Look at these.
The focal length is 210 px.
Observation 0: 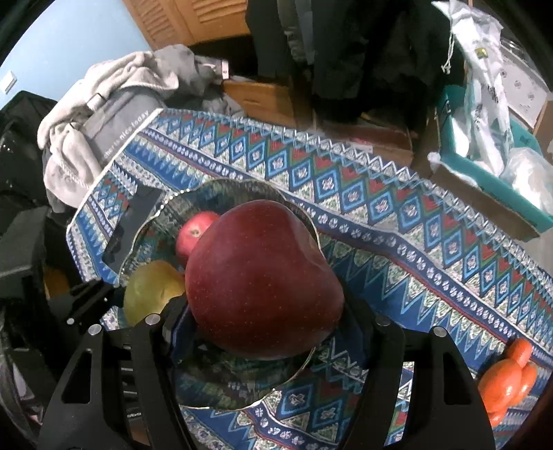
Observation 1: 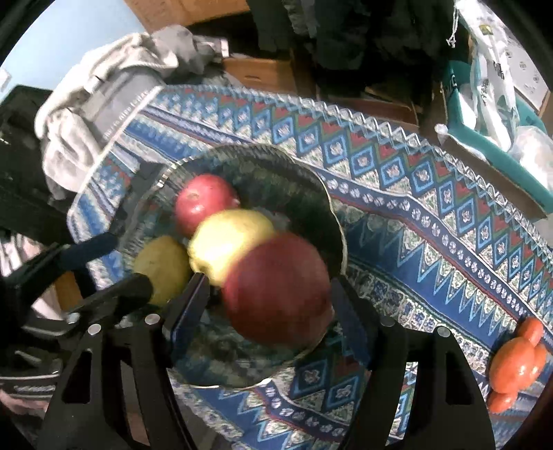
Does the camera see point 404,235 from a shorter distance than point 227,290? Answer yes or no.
No.
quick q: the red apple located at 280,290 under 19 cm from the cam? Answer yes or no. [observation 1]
Yes.
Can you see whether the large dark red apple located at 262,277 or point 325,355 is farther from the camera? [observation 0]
Point 325,355.
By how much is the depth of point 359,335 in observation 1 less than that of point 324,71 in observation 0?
26.5 cm.
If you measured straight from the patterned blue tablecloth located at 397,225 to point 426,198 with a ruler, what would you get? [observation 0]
5.2 cm.
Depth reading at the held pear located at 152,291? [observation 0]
12.8 cm.
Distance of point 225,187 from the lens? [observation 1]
21.1 cm.
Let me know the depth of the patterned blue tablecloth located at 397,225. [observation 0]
17.9 cm.
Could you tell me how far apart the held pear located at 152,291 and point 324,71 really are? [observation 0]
45.1 cm.
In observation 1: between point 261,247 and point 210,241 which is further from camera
Point 210,241.
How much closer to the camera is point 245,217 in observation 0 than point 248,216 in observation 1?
9.8 cm.
